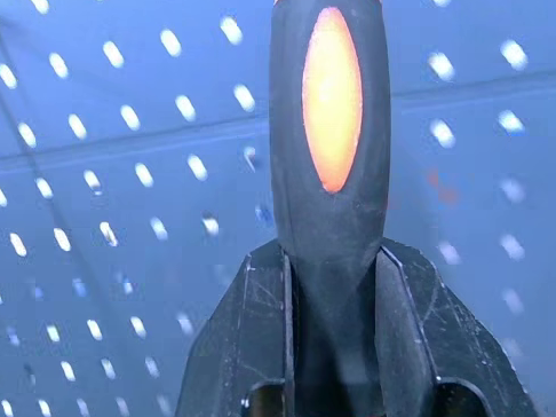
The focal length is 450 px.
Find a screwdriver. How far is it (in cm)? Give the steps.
Position in the image: (327, 172)
Endpoints: (276, 221), (384, 221)
Span in pixels = 384 − 276 = 108 px
Physical span ≈ 2.0 cm
Depth = focal length × physical span ÷ span in pixels = 450 × 2.0 ÷ 108 = 8.3 cm
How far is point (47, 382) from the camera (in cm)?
23.1
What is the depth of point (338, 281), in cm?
8.2
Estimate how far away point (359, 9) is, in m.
0.08
